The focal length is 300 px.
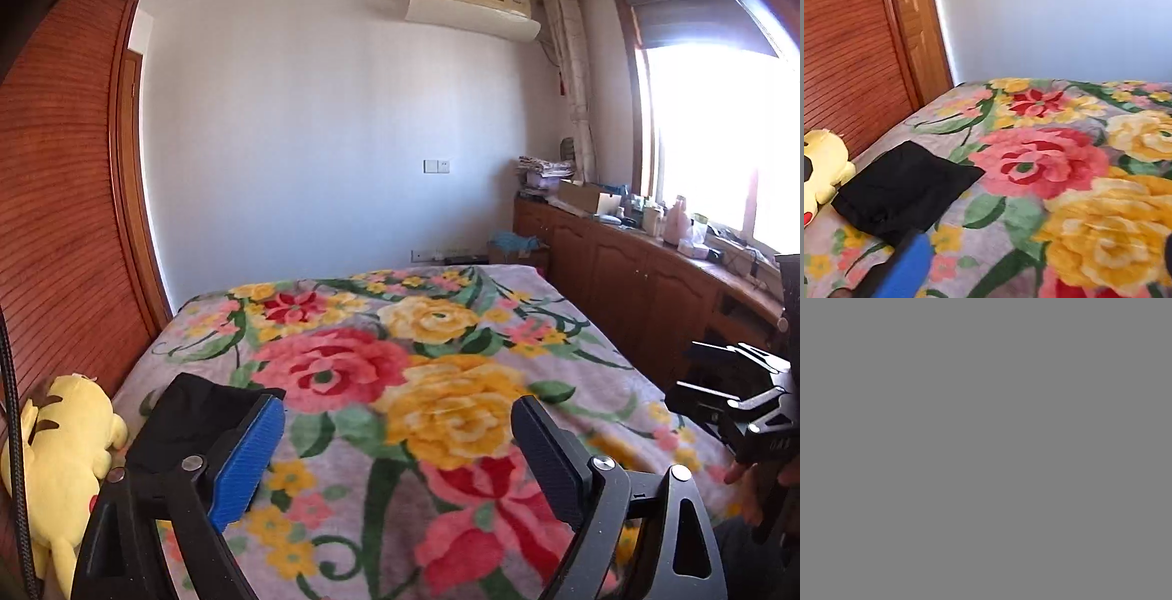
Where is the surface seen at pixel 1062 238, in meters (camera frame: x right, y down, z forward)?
(0.137, 0.171, 0.536)

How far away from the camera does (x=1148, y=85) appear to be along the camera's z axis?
3.365ft

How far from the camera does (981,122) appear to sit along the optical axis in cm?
102.8

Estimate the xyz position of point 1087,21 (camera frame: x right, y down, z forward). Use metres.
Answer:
(0.581, -0.798, 1.645)

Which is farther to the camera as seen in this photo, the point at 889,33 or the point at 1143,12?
the point at 1143,12

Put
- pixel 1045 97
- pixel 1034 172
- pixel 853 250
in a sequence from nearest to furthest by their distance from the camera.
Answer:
1. pixel 853 250
2. pixel 1034 172
3. pixel 1045 97

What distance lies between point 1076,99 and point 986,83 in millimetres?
438

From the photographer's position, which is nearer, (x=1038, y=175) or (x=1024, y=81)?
(x=1038, y=175)

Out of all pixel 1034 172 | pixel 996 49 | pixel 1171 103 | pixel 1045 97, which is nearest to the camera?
pixel 1034 172

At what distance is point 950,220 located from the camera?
660 millimetres

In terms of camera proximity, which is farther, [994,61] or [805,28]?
[994,61]

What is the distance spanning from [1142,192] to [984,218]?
34.8 cm

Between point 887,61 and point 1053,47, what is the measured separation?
111.6cm

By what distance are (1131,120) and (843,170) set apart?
882mm

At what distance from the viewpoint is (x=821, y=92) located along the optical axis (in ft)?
3.029

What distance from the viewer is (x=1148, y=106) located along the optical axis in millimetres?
895

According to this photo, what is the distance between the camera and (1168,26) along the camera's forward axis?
139.9 centimetres

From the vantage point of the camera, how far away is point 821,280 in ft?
1.798

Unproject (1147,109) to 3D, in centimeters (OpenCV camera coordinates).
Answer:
(51.8, -13.5, 87.7)

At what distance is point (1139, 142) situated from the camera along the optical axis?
2.409ft

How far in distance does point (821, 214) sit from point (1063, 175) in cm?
65.9

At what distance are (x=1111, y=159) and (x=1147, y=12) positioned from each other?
1.259 metres

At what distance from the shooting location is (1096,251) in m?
0.487
